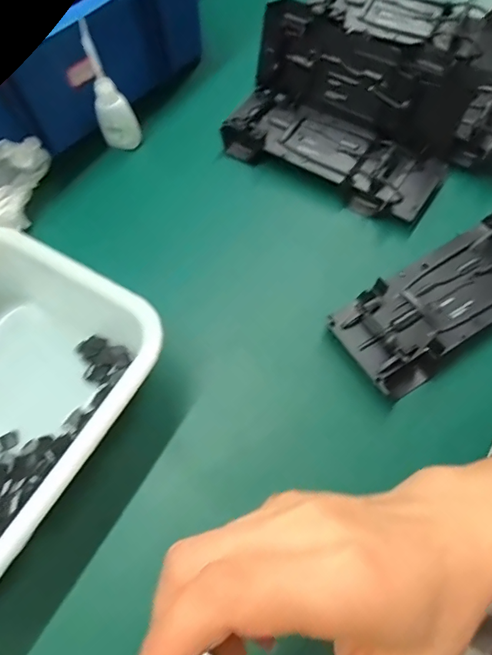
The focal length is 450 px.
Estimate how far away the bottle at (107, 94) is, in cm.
40.2
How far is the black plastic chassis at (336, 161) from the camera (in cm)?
40.9
